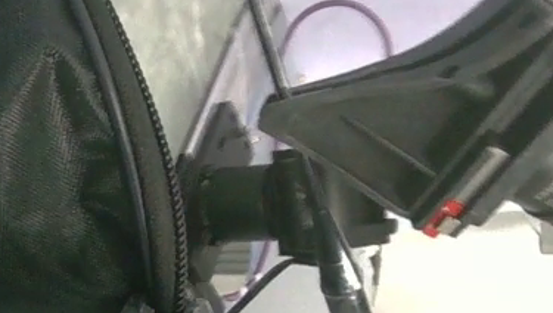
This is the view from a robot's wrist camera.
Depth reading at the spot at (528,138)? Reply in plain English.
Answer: Relative to the camera, the spot at (528,138) sits at a depth of 26.7 centimetres.
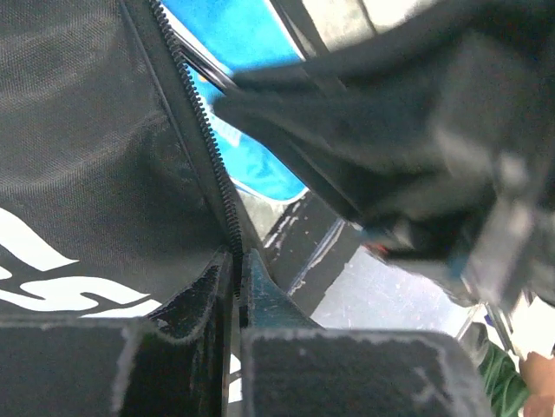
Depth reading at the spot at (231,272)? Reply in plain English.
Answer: Relative to the camera, the spot at (231,272) sits at a depth of 11.8 centimetres.
